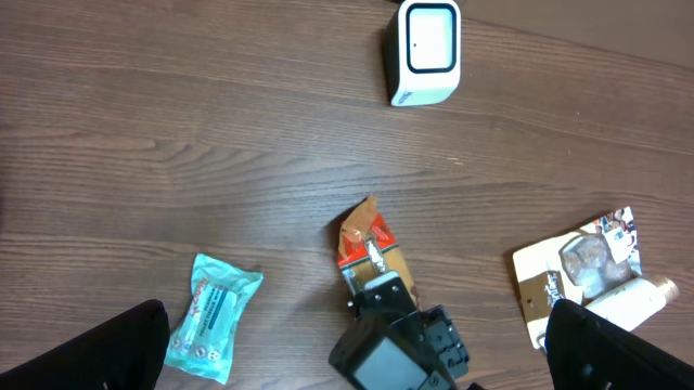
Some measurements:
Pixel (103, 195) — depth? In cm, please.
Around 41.3 cm.
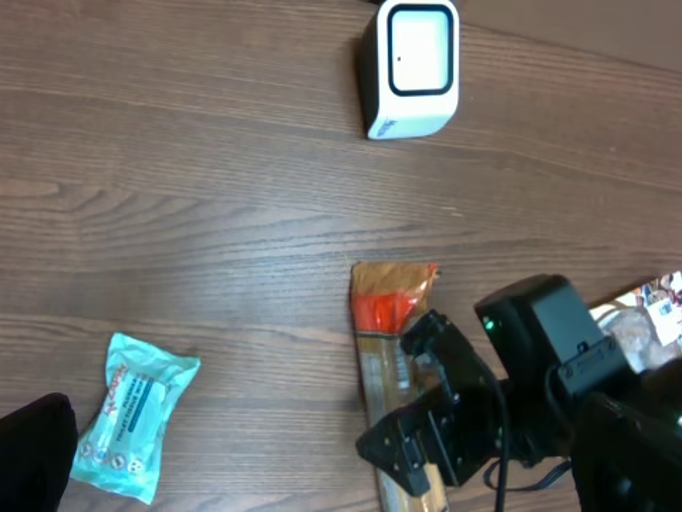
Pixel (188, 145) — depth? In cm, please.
Around 45.7 cm.
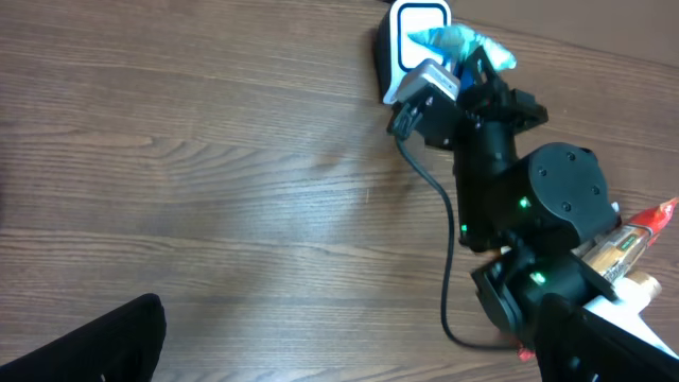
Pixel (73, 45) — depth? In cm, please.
Around 42.3 cm.
